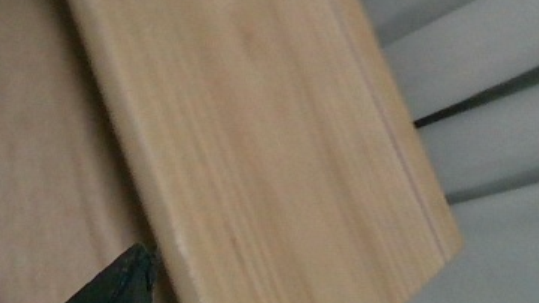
| fingertip-to-drawer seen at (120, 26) lateral offset | Left 9.6 cm |
| tool tip to the drawer along axis | 16.2 cm |
